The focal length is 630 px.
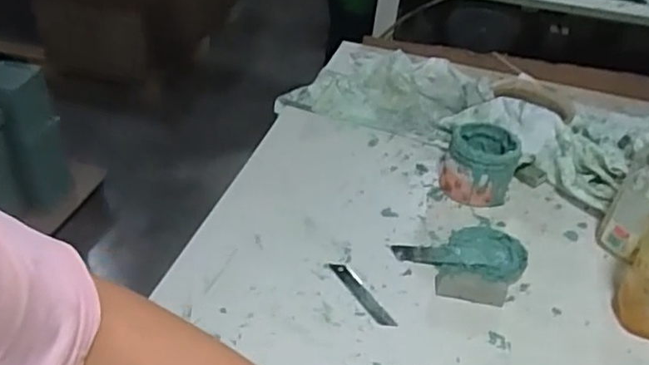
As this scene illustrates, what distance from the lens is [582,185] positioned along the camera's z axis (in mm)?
826

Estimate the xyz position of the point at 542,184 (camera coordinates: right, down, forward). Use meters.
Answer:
(0.277, 0.005, 0.839)

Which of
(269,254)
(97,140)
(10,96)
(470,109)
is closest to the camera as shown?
(269,254)

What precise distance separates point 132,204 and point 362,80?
3.548 ft

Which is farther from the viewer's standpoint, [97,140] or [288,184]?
[97,140]

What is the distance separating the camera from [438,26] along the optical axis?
1.520 meters

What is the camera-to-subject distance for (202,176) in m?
2.031

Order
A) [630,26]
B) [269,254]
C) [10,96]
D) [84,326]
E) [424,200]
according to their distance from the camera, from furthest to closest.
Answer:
[10,96] > [630,26] > [424,200] > [269,254] > [84,326]

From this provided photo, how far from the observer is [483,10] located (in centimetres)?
146.8

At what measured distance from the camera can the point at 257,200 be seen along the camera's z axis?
2.557 feet

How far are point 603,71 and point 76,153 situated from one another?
144.7 cm

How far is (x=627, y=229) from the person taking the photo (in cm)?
72.8

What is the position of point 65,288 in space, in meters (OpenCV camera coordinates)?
(-0.124, 0.051, 0.290)

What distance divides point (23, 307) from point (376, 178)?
608 millimetres

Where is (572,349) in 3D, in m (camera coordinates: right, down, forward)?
(0.243, 0.166, 0.636)

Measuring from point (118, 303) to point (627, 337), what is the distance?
53.4cm

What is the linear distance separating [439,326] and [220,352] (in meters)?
0.361

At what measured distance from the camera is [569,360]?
2.044 feet

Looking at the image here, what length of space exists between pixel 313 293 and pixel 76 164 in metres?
1.436

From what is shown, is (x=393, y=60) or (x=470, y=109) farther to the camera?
(x=393, y=60)

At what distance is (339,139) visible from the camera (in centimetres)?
91.4

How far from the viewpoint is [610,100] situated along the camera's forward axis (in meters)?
1.115

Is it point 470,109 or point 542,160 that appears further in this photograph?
point 470,109
